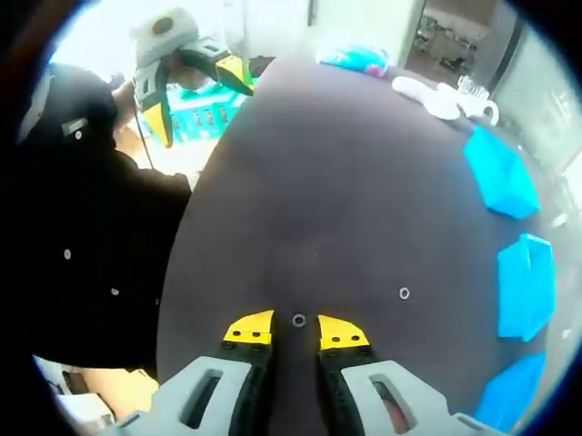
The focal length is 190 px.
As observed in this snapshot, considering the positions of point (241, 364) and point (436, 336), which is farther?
point (436, 336)

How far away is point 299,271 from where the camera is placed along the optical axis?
0.14 metres

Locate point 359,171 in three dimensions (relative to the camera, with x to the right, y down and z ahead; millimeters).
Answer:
(57, -52, 176)

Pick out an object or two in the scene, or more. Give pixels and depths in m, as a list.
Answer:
- counter (346, 181): 0.171 m

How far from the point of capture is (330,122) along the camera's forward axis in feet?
0.68

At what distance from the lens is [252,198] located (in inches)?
6.37

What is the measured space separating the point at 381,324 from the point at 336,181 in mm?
128

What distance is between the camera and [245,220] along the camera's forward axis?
0.505 ft

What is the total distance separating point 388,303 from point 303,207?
0.342 feet

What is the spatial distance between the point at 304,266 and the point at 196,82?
242mm

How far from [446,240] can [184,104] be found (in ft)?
4.68

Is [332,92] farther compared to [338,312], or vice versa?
[332,92]

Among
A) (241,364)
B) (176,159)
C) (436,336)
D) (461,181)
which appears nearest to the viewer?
(241,364)

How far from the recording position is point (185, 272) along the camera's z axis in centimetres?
13.4

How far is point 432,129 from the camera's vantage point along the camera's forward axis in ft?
0.72

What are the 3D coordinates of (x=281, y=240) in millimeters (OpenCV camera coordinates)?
(-15, 12, 148)

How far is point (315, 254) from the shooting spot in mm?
144

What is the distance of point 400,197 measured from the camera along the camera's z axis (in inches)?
6.54
